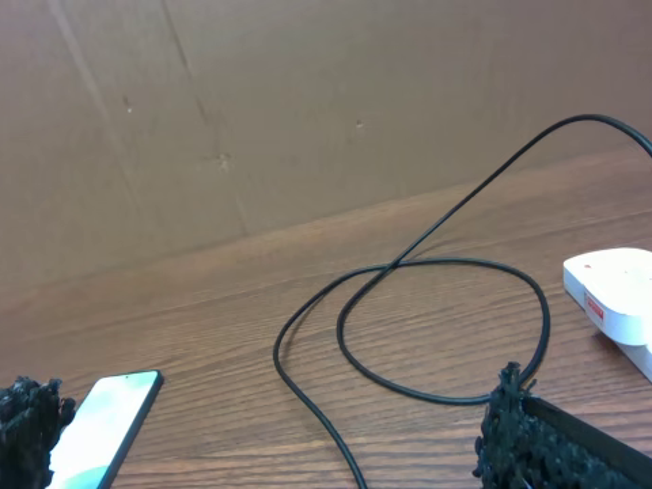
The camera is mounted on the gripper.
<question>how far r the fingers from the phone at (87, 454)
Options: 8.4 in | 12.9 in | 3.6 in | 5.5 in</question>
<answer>12.9 in</answer>
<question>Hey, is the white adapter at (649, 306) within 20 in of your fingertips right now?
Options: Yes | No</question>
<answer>Yes</answer>
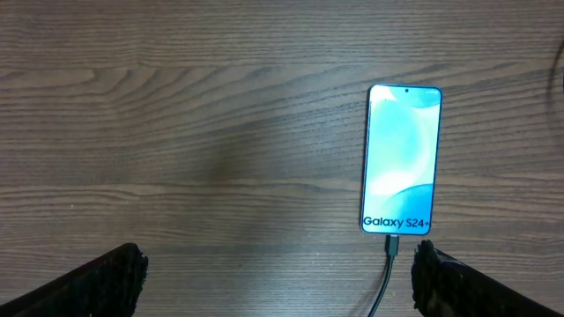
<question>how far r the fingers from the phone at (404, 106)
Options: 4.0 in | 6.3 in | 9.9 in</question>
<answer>9.9 in</answer>
